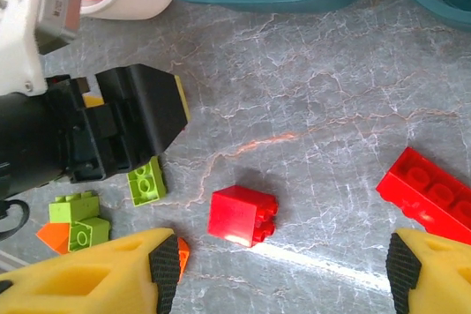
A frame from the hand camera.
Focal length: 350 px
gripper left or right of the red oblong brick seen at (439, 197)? left
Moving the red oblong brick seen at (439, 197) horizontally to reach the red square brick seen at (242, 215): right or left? left
